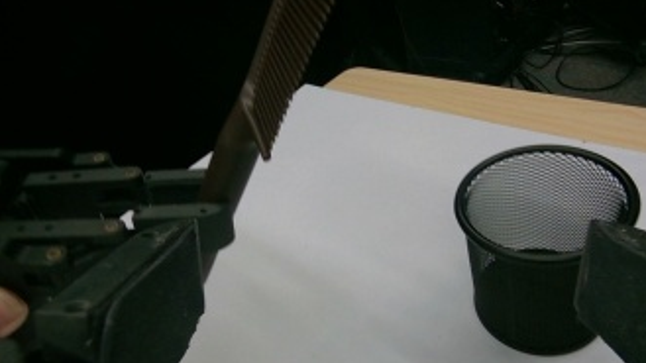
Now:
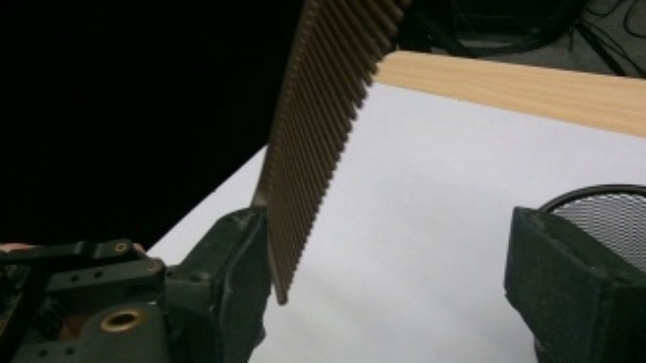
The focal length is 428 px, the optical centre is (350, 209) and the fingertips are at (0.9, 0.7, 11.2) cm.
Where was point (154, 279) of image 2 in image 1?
[131, 184]
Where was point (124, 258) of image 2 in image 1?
[103, 165]
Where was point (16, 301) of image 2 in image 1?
out of view
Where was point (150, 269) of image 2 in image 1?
[128, 174]
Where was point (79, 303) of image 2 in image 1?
[52, 205]
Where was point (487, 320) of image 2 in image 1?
[434, 282]
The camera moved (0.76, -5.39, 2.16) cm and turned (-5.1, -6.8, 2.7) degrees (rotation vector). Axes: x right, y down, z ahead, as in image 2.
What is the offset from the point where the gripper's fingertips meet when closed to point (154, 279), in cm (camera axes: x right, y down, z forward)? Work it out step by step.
Match in image 1: (131, 184)
Lens distortion: small
With the camera's turn undone = (131, 184) rotated by (5.1, 6.8, -2.7) degrees = (189, 157)
Shift in y = 157 − 279 = -122 px
Pixels from centre = 157 − 209 = -52 px
Depth = (focal length × move down − pixels from centre × move ahead) / shift = (428 × (-5.39) − (-52) × 2.16) / (-122) = (-2306.92 − (-112.32)) / (-122) = -2194.6 / (-122) = 18.0 cm
Right of the camera = (x − centre x) × depth / focal length = (154 − 350) × 18.0 / 428 = -8.2 cm
Down from the camera = (y − centre y) × depth / focal length = (279 − 209) × 18.0 / 428 = 2.9 cm
From the fingertips = (right, down, depth) − fingertips = (-8.2, 2.9, 18.0) − (0.9, 0.7, 11.2) = (-9.1, 2.2, 6.8) cm
Would the fingertips close on that exact spot? no
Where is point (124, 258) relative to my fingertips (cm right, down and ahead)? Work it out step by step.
Match in image 1: (103, 165)
Lens distortion: small
With the camera's turn undone = (103, 165) rotated by (5.1, 6.8, -2.7) degrees = (162, 140)
Shift in y = 140 − 258 = -118 px
Pixels from centre = 140 − 209 = -69 px
Depth = (focal length × move down − pixels from centre × move ahead) / shift = (428 × (-5.39) − (-69) × 2.16) / (-118) = (-2306.92 − (-149.04)) / (-118) = -2157.88 / (-118) = 18.3 cm
Right of the camera = (x − centre x) × depth / focal length = (124 − 350) × 18.3 / 428 = -9.7 cm
Down from the camera = (y − centre y) × depth / focal length = (258 − 209) × 18.3 / 428 = 2.1 cm
From the fingertips = (right, down, depth) − fingertips = (-9.7, 2.1, 18.3) − (0.9, 0.7, 11.2) = (-10.6, 1.4, 7.1) cm
Would the fingertips close on that exact spot? no
